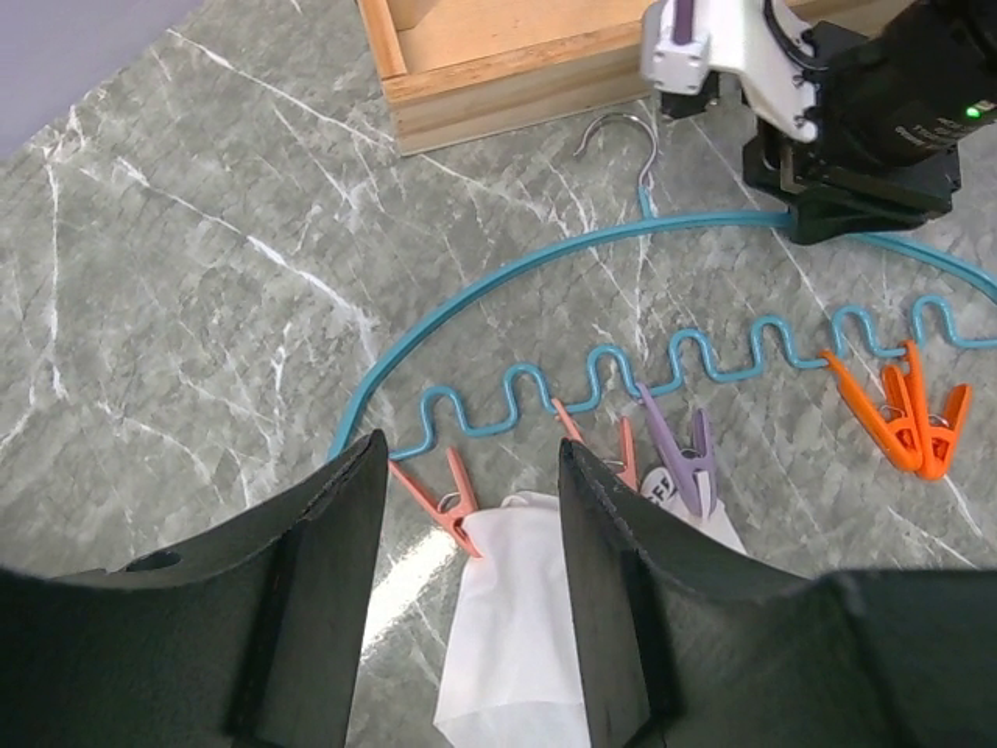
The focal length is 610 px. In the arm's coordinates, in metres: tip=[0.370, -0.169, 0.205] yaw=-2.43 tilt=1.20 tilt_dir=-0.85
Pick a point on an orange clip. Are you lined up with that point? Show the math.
Orange clip: at (447, 518)
Where the gripper would land if lowered vertically: (495, 518)
Offset right in the picture ≈ -0.025 m
Offset up in the picture ≈ 0.000 m
Picture right, in the arm's axes = (cos(yaw), sin(yaw)) = (cos(-2.43), sin(-2.43)) = (-0.757, -0.653)
Picture up, in the arm's axes = (-sin(yaw), cos(yaw)) = (0.653, -0.757)
Move = offset right * picture right + offset up * picture up = -0.025 * (-0.757, -0.653) + 0.000 * (0.653, -0.757) = (0.019, 0.016) m
New position = tip + move = (0.370, -0.169) + (0.019, 0.016) = (0.389, -0.153) m
Length of the move = sqrt(0.019^2 + 0.016^2) = 0.025 m
Lined up (within 0.02 m)? 0.025 >= 0.02, so no
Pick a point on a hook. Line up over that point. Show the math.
Hook: at (634, 120)
Where the gripper would land if lowered vertically: (495, 518)
Offset right in the picture ≈ 0.088 m
Offset up in the picture ≈ 0.257 m
Picture right, in the arm's axes = (cos(yaw), sin(yaw)) = (cos(-2.43), sin(-2.43)) = (-0.757, -0.653)
Picture up, in the arm's axes = (-sin(yaw), cos(yaw)) = (0.653, -0.757)
Move = offset right * picture right + offset up * picture up = 0.088 * (-0.757, -0.653) + 0.257 * (0.653, -0.757) = (0.101, -0.252) m
New position = tip + move = (0.370, -0.169) + (0.101, -0.252) = (0.471, -0.421) m
Length of the move = sqrt(0.101^2 + (-0.252)^2) = 0.271 m
Lined up to begin with (within 0.02 m)? 0.271 >= 0.02, so no
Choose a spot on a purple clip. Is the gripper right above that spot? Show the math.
Purple clip: at (690, 466)
Where the gripper would land if lowered vertically: (495, 518)
Offset right in the picture ≈ 0.103 m
Offset up in the picture ≈ 0.027 m
Picture right, in the arm's axes = (cos(yaw), sin(yaw)) = (cos(-2.43), sin(-2.43)) = (-0.757, -0.653)
Picture up, in the arm's axes = (-sin(yaw), cos(yaw)) = (0.653, -0.757)
Move = offset right * picture right + offset up * picture up = 0.103 * (-0.757, -0.653) + 0.027 * (0.653, -0.757) = (-0.060, -0.088) m
New position = tip + move = (0.370, -0.169) + (-0.060, -0.088) = (0.310, -0.257) m
Length of the move = sqrt((-0.060)^2 + (-0.088)^2) = 0.107 m
Lined up (within 0.02 m)? 0.107 >= 0.02, so no
